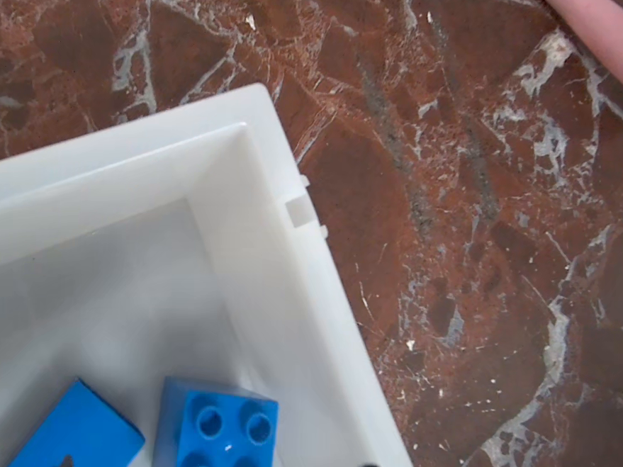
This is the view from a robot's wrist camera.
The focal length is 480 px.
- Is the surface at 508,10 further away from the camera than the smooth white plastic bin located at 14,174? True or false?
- True
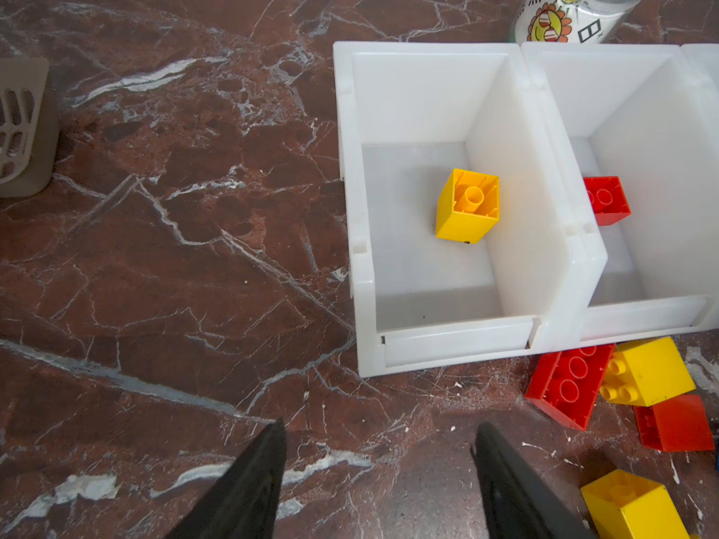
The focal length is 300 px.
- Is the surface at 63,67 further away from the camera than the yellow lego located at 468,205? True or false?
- True
